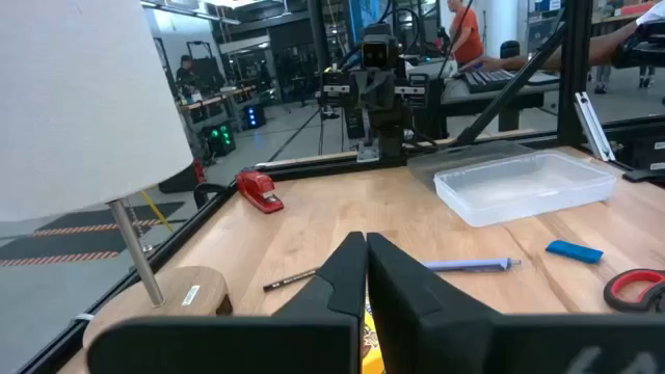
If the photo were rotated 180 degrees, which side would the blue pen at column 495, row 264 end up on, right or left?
Left

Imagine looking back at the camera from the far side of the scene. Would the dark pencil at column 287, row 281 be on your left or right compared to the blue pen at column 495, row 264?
Right

